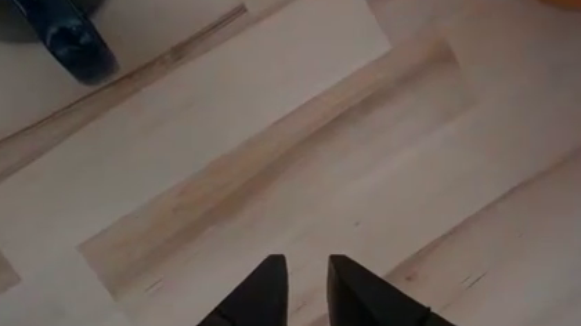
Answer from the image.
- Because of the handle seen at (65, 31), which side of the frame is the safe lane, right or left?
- right
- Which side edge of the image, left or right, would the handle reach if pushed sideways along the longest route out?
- right
